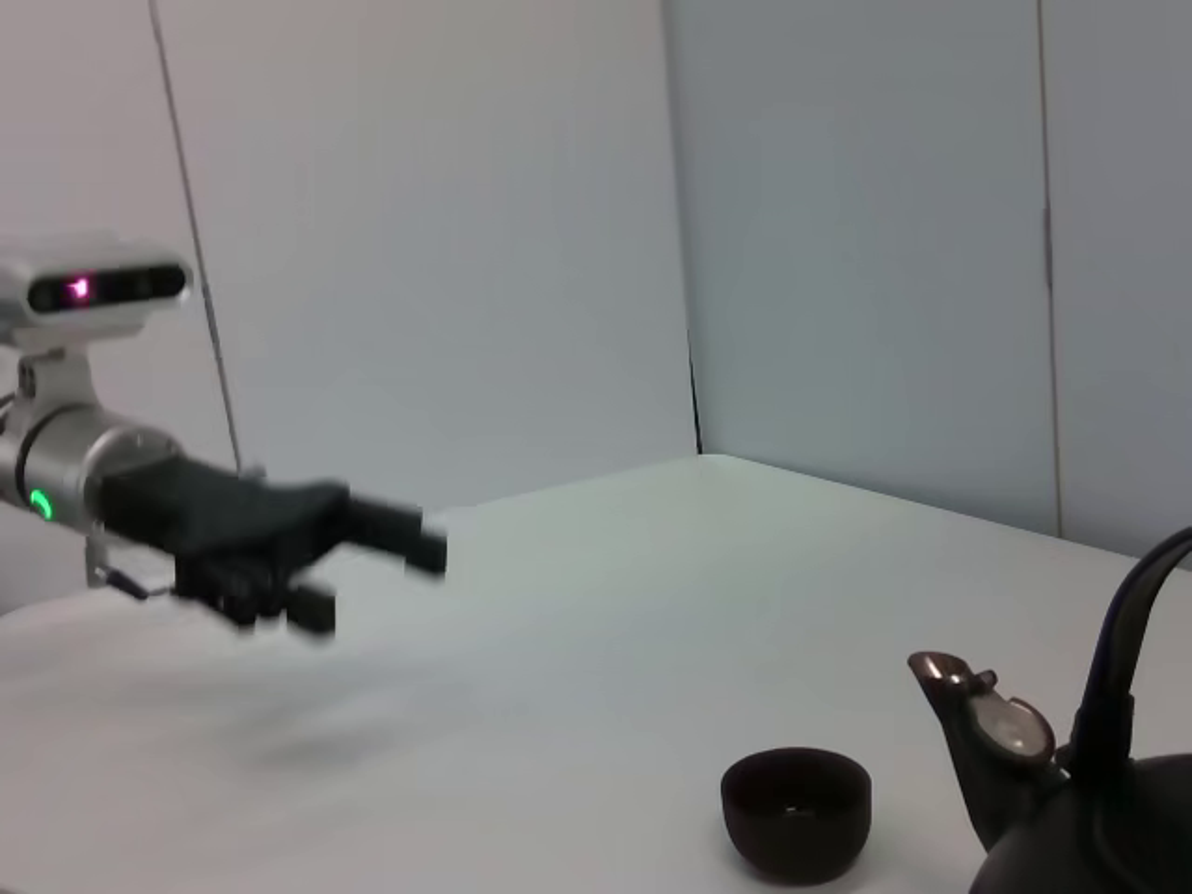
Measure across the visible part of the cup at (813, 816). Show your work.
Actual span ≈ 4.9 cm
Edge pixels: (723, 816), (870, 816)
Span in pixels = 870 - 723 = 147 px
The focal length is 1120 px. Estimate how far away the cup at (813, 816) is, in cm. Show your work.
Depth = focal length · actual span / span in pixels = 1120 · 4.9 / 147 = 37.3 cm
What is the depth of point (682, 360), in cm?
101.9
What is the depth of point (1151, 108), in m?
0.60
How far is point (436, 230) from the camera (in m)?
0.89
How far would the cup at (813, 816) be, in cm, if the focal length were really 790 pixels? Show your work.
Depth = focal length · actual span / span in pixels = 790 · 4.9 / 147 = 26.3 cm
